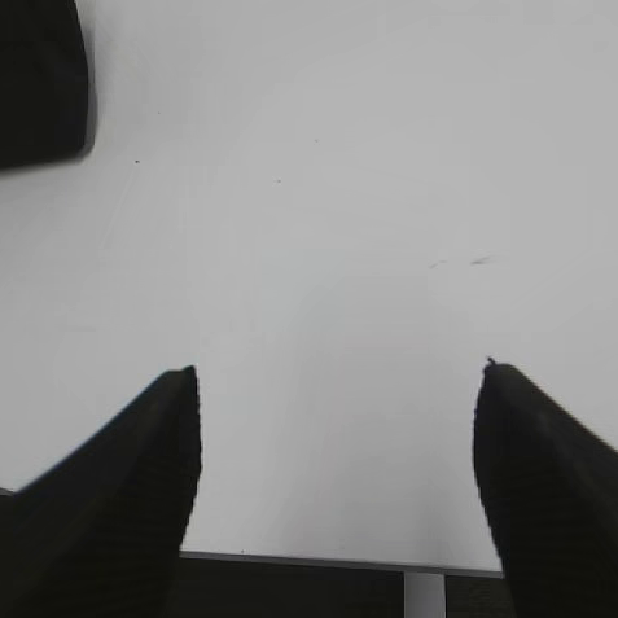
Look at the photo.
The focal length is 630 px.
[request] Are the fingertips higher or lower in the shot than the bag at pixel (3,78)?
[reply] Lower
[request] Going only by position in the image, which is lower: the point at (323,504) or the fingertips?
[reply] The point at (323,504)
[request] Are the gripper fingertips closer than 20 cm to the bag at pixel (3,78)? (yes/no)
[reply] No
